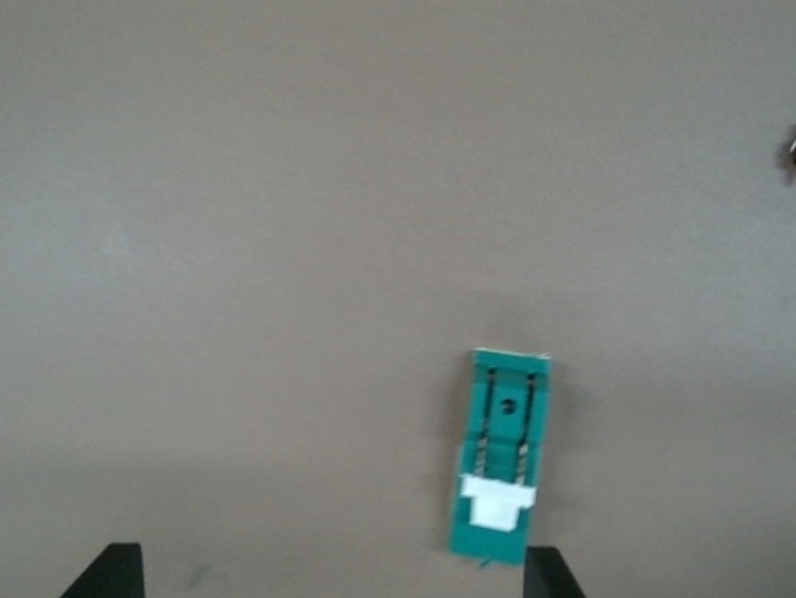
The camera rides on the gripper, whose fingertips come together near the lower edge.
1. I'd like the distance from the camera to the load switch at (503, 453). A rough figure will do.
36 cm.
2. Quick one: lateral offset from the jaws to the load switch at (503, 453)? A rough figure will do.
8 cm right.
